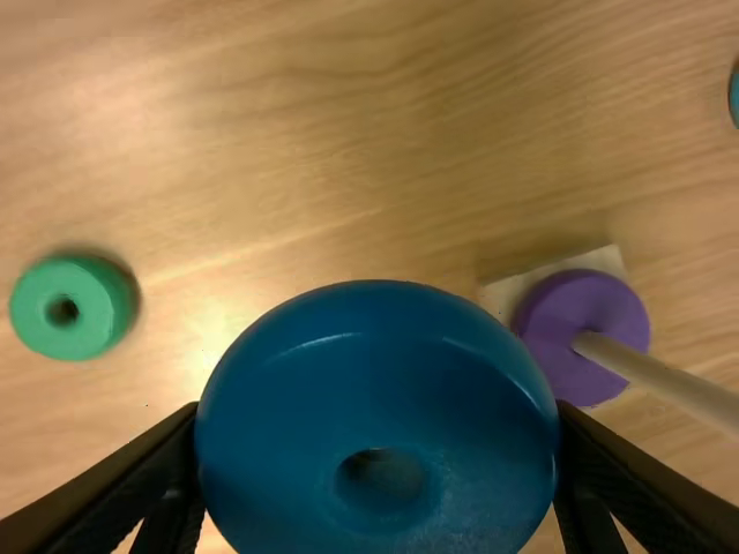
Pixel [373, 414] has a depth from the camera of 0.07 meters.
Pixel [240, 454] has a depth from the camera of 0.07 meters.
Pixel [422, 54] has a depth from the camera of 0.25 meters.
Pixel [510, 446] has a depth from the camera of 0.07 meters.
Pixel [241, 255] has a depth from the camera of 0.25 meters.
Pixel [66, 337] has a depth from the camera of 0.23 meters.
